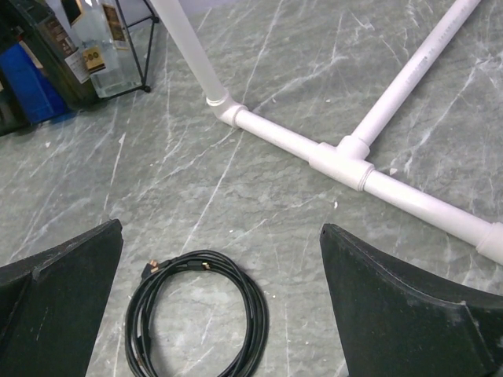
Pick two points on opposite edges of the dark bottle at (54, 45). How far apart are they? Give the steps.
Physical size ≈ 6.0 cm
Edges: (37, 58), (68, 36)
Size in the image = √((68 - 37)² + (58 - 36)²) = 38 px
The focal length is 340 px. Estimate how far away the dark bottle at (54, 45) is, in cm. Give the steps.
Depth = focal length · physical size / size in the image = 340 · 6.0 / 38 = 53.7 cm
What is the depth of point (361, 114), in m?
0.433
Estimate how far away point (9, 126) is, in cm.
64.2
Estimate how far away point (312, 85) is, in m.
0.481
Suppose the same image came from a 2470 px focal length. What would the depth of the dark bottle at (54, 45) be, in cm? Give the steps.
Depth = focal length · physical size / size in the image = 2470 · 6.0 / 38 = 390.0 cm
